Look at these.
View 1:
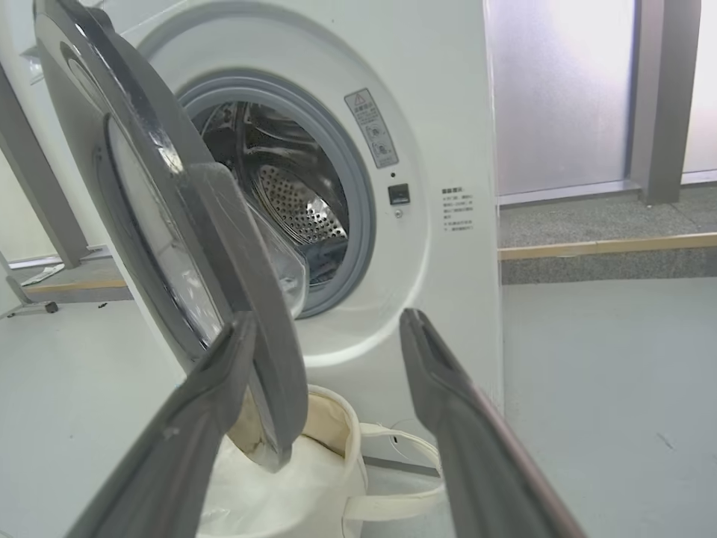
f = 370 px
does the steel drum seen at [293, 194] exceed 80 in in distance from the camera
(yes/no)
no
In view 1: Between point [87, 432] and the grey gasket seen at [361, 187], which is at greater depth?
point [87, 432]
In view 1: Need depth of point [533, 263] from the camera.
41.6 in
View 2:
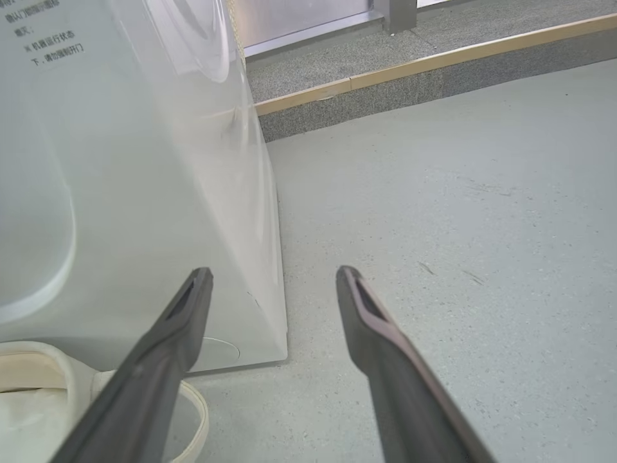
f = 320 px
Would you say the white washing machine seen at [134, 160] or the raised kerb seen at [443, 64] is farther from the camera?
the raised kerb
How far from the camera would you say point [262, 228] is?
17.2 in
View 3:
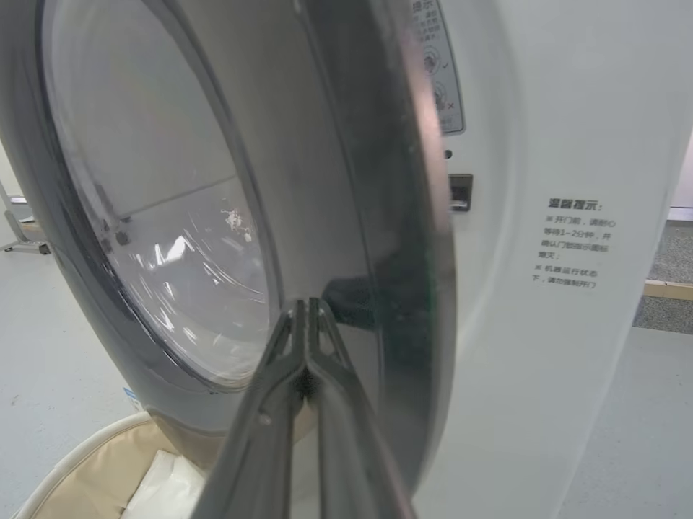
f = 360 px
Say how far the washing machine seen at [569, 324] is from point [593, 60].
5.0 in
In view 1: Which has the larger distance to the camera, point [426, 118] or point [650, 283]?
point [650, 283]
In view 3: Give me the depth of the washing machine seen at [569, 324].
7.9 in
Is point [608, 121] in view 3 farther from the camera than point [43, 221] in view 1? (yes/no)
no
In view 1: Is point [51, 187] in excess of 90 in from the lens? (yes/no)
no
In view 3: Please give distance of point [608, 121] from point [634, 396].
28.5 in
